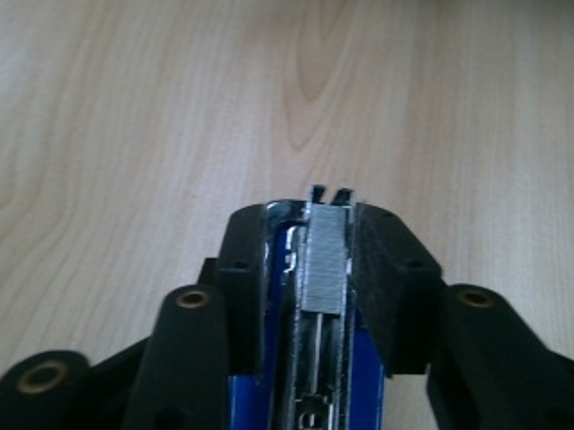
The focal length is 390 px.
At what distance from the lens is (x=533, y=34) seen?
0.212 meters

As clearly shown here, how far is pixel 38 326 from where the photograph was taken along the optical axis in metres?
0.145

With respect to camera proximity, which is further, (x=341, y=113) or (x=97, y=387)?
(x=341, y=113)

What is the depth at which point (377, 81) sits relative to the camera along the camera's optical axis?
0.195 meters

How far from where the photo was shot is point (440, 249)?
0.549ft

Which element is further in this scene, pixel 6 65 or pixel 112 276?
pixel 6 65

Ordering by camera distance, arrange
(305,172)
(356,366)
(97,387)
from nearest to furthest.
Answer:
(97,387) → (356,366) → (305,172)

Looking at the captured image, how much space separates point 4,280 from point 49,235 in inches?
0.94

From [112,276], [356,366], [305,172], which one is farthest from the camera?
[305,172]

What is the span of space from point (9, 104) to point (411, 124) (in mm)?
191

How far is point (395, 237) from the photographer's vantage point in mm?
86

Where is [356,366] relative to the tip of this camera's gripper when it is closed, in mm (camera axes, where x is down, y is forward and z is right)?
(44, 19, 19)

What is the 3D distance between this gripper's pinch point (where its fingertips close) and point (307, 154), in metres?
0.074

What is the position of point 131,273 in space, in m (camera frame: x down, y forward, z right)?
(0.024, 0.155, -0.063)

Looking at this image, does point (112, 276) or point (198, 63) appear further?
point (198, 63)

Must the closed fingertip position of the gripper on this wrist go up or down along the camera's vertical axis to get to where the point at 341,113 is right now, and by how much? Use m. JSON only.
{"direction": "up", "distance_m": 0.056}

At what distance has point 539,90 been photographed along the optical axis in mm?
200

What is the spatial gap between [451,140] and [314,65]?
0.248 ft

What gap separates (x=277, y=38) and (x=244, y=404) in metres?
0.173

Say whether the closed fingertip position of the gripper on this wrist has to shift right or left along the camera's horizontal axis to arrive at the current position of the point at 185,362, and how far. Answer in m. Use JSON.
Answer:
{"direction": "left", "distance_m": 0.019}

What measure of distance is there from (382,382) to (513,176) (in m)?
0.113

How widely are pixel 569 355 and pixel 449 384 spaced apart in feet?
0.401

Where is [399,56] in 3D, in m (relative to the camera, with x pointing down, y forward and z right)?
(-0.081, 0.202, 0.057)

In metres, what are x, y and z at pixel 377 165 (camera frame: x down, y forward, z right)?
(-0.022, 0.179, 0.041)

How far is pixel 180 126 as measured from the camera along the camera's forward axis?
0.589ft

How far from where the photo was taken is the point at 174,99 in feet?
0.606

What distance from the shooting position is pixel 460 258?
167 mm
